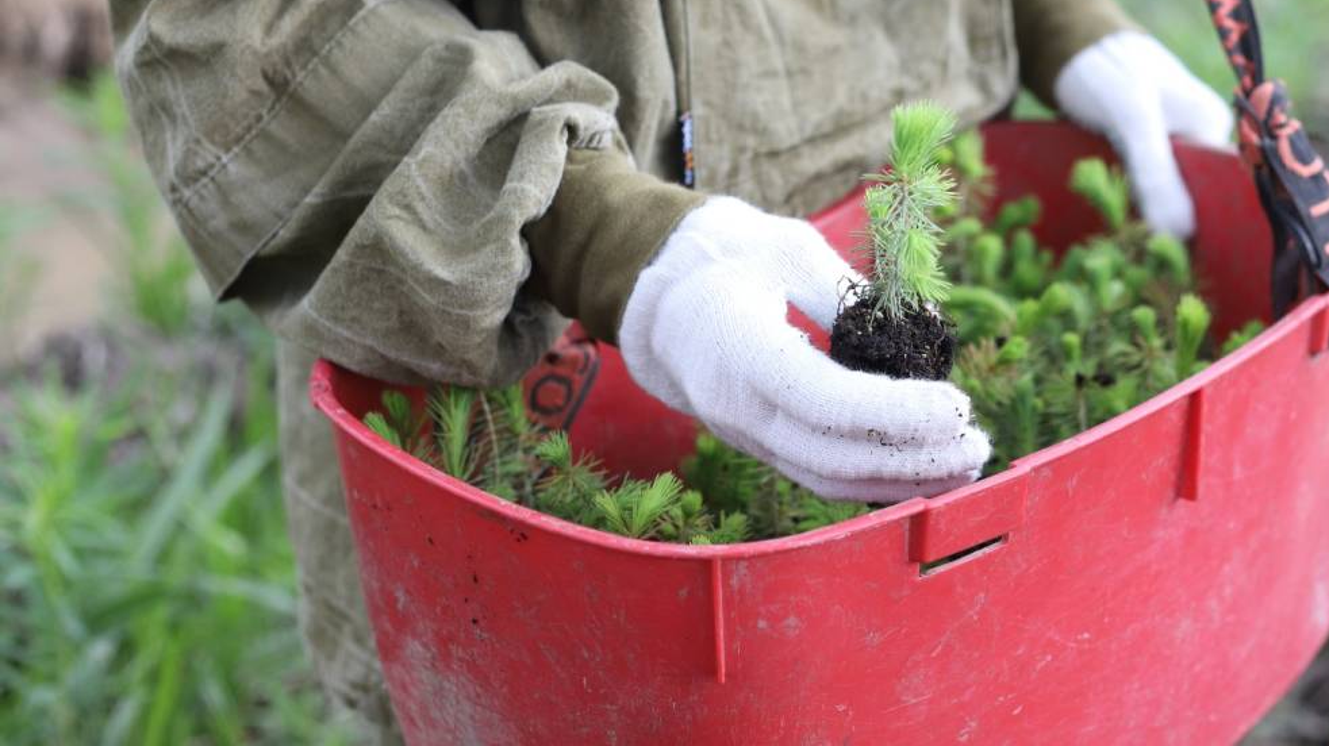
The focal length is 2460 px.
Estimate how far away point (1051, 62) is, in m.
1.518
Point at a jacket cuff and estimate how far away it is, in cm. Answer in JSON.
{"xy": [602, 235], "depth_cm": 114.4}
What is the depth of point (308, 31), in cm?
118.9
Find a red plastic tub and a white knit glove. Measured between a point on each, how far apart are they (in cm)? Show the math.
Red plastic tub: pixel (895, 593), depth ≈ 105.2 cm
White knit glove: pixel (776, 364), depth ≈ 108.1 cm
Offset in the image plane ≈ 11.0 cm
Depth offset = 108.1 - 105.2 = 2.9 cm
Straight-line distance = √(offset in the image plane² + depth offset²) = √(11.0² + 2.9²) = 11.4 cm
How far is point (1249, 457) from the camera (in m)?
1.199
